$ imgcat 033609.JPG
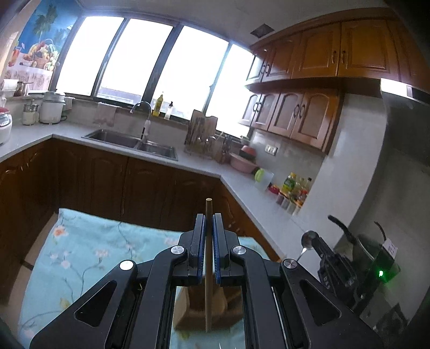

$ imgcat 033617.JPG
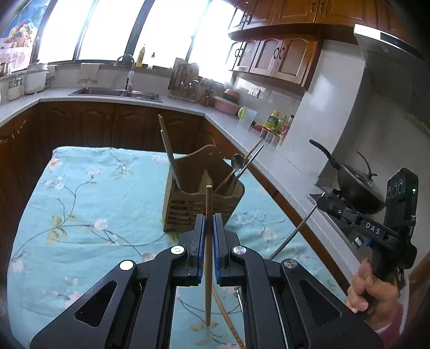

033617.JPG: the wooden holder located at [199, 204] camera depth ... 0.32 m
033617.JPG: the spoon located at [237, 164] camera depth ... 0.36 m
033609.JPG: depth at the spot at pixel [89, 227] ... 0.42 m
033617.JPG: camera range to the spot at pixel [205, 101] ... 1.58 m
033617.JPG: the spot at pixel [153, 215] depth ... 0.37 m
